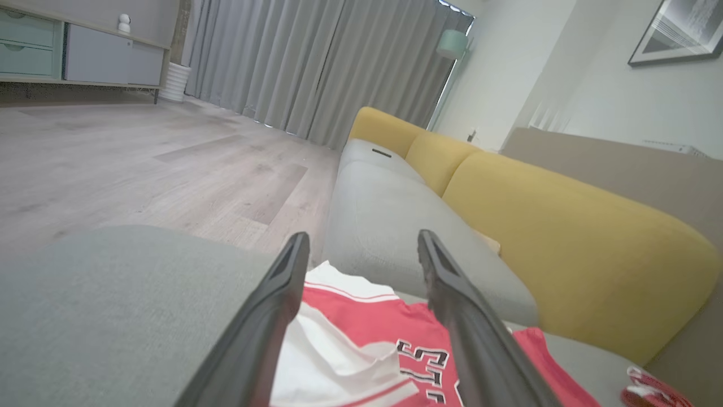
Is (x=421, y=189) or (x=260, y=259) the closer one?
(x=260, y=259)

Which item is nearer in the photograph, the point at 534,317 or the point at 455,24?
the point at 534,317

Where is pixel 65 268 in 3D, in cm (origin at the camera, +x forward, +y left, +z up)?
(27.6, 31.3, -5.6)

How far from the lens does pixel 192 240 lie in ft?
1.314

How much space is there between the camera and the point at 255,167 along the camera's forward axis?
6.258 feet

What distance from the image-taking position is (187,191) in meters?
1.249

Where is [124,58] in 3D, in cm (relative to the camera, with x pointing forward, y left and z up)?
(188.3, 169.5, 112.6)

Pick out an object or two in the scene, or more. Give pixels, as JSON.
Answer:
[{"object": "garment", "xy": [361, 339]}]

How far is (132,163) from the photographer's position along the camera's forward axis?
1.300 m

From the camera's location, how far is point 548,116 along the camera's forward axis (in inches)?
67.58

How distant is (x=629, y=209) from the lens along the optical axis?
2.263ft

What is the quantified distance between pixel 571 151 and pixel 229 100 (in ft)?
11.924

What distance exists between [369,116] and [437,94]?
49.93 inches

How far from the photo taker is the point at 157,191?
3.791 ft

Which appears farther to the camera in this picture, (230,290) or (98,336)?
(230,290)

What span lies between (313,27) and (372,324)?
3.761 m

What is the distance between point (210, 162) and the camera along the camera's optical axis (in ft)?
5.487

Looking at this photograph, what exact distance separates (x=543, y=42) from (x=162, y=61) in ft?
9.740
